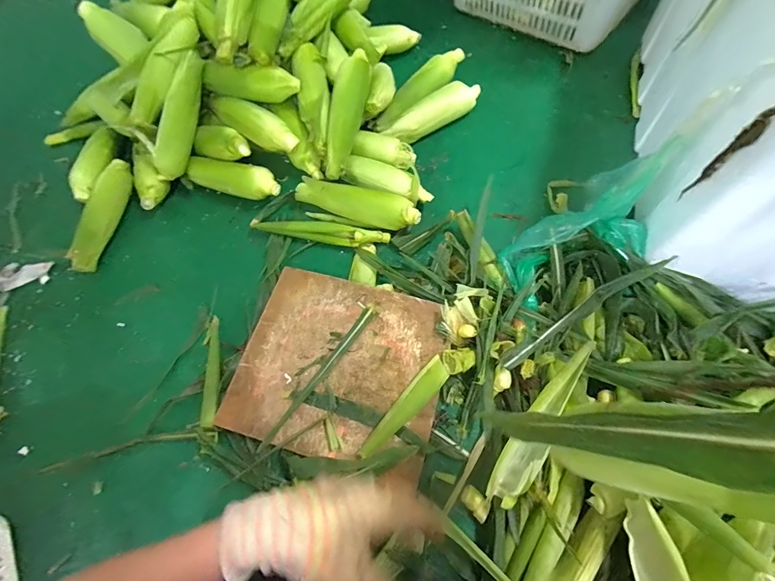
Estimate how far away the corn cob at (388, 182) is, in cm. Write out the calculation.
Opposite edges: (344, 170), (434, 196)
Physical size ≈ 17.0 cm
Size in the image = √((434 − 344)² + (196 − 170)²) = 94 px
Focal length ≈ 350 px
Distance = focal length × physical size ÷ size in the image = 350 × 17.0 ÷ 94 = 63.3 cm
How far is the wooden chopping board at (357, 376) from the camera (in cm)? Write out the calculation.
Opposite edges: (272, 292), (443, 350)
Physical size ≈ 27.1 cm
Size in the image = √((443 − 272)² + (350 − 292)²) = 181 px
Distance = focal length × physical size ÷ size in the image = 350 × 27.1 ÷ 181 = 52.4 cm
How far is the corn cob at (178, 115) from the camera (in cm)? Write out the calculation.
Opposite edges: (193, 50), (166, 179)
Physical size ≈ 24.2 cm
Size in the image = √((193 − 166)² + (179 − 50)²) = 132 px
Distance = focal length × physical size ÷ size in the image = 350 × 24.2 ÷ 132 = 64.2 cm
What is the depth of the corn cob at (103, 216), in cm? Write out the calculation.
Opposite edges: (126, 162), (74, 270)
Physical size ≈ 23.0 cm
Size in the image = √((126 − 74)² + (270 − 162)²) = 120 px
Distance = focal length × physical size ÷ size in the image = 350 × 23.0 ÷ 120 = 67.1 cm
